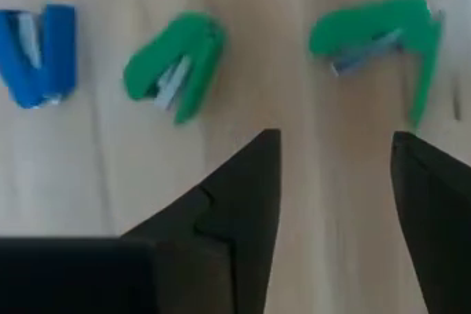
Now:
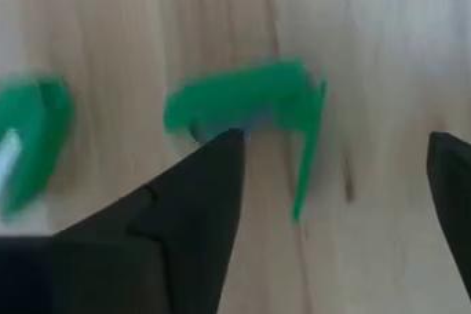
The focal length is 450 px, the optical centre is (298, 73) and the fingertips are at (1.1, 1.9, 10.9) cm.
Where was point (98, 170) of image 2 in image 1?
[243, 89]
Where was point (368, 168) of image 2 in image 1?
out of view
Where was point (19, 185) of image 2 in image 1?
[191, 97]
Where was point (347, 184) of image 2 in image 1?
[456, 105]
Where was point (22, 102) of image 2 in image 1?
[194, 35]
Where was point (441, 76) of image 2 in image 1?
out of view
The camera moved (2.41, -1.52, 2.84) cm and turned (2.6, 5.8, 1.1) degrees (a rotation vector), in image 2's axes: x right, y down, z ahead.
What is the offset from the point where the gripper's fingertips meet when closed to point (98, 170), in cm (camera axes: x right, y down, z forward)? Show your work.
In image 1: (243, 89)
Lens distortion: small
Corrected for the turn = (243, 89) rotated by (-2.6, -5.8, -1.1) degrees = (196, 111)
Parallax in x = 196 - 98 = 98 px
Pixels from centre = 196 - 298 = -102 px
Depth = (focal length · move right - pixels from centre · move ahead) / parallax = (450 · 2.41 - (-102) · 2.84) / 98 = (1084.5 - (-289.68)) / 98 = 1374.18 / 98 = 14.0 cm
Right of the camera = (x - centre x) · depth / focal length = (98 - 298) · 14.0 / 450 = -6.2 cm
Down from the camera = (y - centre y) · depth / focal length = (170 - 73) · 14.0 / 450 = 3.0 cm
Offset = (right, down, depth) - fingertips = (-6.2, 3.0, 14.0) - (1.1, 1.9, 10.9) = (-7.3, 1.1, 3.1) cm
Is that point where the fingertips would close? no
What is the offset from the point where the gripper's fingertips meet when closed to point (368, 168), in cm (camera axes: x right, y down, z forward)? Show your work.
In image 1: out of view, so can't triangulate
Estimated depth ≈ 12.8 cm
Right of the camera = (x - centre x) · depth / focal length = (368 - 298) · 12.8 / 450 = 2.0 cm
Down from the camera = (y - centre y) · depth / focal length = (168 - 73) · 12.8 / 450 = 2.7 cm
Offset = (right, down, depth) - fingertips = (2.0, 2.7, 12.8) - (1.1, 1.9, 10.9) = (0.9, 0.8, 1.9) cm
Is that point where the fingertips would close? maybe
